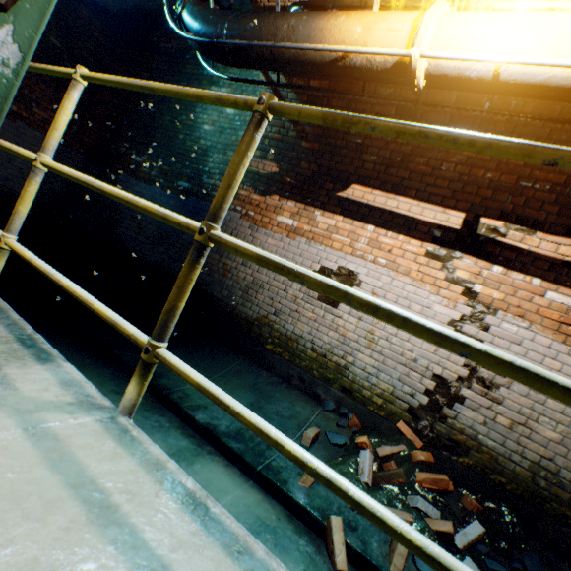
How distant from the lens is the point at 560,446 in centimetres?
297

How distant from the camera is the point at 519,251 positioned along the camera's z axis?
3.35 meters

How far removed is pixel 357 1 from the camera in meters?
2.98

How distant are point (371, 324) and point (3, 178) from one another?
24.5 ft

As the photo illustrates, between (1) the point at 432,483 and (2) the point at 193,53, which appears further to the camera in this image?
(2) the point at 193,53

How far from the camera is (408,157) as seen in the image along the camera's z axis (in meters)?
3.84

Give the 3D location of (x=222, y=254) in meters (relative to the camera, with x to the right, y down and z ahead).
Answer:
(-1.01, -0.50, 5.12)

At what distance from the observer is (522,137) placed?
3.17 metres

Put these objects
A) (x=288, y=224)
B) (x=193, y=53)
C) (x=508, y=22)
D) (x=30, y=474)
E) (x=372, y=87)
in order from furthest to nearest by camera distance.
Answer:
(x=193, y=53) > (x=288, y=224) > (x=372, y=87) > (x=508, y=22) > (x=30, y=474)

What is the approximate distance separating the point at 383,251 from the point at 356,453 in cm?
237

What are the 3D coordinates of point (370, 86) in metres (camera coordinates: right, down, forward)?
(1.02, -2.38, 3.79)

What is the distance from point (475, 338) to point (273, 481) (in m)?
2.56

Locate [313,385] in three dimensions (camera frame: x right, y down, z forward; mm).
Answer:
(361, 1279, 4000)

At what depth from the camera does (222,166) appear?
5430 mm

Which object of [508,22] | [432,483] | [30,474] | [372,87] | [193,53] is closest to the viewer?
[30,474]

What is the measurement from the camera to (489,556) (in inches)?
99.2

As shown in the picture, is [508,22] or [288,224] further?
[288,224]

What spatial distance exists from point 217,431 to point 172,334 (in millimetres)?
2028

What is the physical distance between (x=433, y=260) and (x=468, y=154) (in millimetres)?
1216

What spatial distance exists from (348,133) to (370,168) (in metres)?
0.56

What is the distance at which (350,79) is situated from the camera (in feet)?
9.57

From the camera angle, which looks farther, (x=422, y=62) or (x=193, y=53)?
(x=193, y=53)

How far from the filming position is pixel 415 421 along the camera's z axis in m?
3.51
